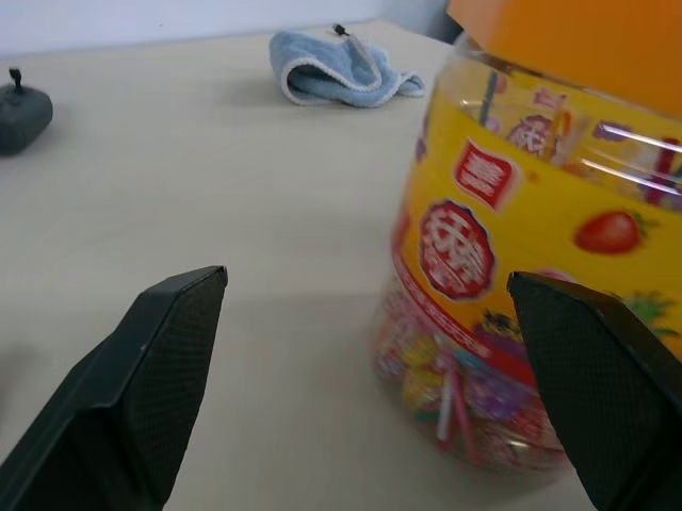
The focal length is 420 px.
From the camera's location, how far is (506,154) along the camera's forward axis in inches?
4.18

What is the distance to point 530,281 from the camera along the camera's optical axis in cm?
9.2

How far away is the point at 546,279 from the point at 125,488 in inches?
3.45

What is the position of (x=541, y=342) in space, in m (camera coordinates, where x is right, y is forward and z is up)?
(0.043, 0.087, -0.018)

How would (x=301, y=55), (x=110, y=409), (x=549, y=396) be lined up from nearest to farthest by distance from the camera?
(x=110, y=409) < (x=549, y=396) < (x=301, y=55)

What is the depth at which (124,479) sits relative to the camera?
6.0cm

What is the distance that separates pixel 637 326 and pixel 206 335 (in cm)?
7.9

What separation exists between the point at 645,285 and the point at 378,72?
512 mm

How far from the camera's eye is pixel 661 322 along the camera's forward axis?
97mm

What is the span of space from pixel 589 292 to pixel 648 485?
3.4cm

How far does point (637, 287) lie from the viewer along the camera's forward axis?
0.099m

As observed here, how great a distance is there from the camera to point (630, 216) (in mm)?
94

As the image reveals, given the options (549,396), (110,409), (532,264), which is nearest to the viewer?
(110,409)

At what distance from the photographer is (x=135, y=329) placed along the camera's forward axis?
0.218 ft

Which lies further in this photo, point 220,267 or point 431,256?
point 431,256

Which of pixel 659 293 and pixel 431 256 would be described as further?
pixel 431 256

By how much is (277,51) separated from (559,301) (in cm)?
48.8

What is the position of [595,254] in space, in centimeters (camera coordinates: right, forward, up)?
(6.2, 10.0, 0.1)

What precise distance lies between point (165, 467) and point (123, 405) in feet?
0.059

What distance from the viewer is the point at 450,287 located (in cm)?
13.2

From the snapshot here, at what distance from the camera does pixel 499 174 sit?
108 mm

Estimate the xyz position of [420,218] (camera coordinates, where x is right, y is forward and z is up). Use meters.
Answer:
(0.027, 0.134, 0.012)

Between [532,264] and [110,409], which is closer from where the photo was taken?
[110,409]
